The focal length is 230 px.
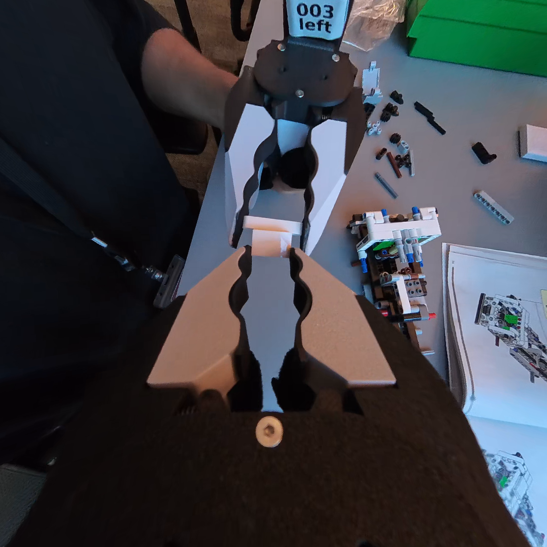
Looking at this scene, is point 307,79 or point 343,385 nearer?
point 343,385

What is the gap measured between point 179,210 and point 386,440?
321 mm

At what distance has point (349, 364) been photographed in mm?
68

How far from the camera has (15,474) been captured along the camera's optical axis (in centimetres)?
25.5

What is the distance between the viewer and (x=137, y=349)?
7.2 cm

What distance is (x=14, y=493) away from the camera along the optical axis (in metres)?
0.250

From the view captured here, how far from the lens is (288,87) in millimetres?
161

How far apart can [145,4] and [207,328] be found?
39.1cm

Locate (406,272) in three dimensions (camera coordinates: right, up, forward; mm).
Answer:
(138, 1, 237)

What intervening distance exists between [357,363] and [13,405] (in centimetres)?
26.3

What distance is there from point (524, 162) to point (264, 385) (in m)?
0.459

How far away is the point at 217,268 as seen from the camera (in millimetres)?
111

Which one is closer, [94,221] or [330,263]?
[94,221]

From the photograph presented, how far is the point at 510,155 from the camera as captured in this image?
1.058 ft

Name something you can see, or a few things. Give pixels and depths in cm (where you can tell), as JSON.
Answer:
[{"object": "partly built model", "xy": [396, 260]}, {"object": "beam", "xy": [272, 225], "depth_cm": 14.7}, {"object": "open instruction booklet", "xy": [497, 325], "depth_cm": 25.8}, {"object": "brick", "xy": [267, 244], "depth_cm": 14.0}, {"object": "green bin", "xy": [479, 35], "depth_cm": 31.9}]

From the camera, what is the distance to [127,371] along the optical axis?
66mm

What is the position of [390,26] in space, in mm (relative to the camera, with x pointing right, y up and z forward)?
(172, 363, 337)

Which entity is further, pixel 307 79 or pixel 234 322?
pixel 307 79
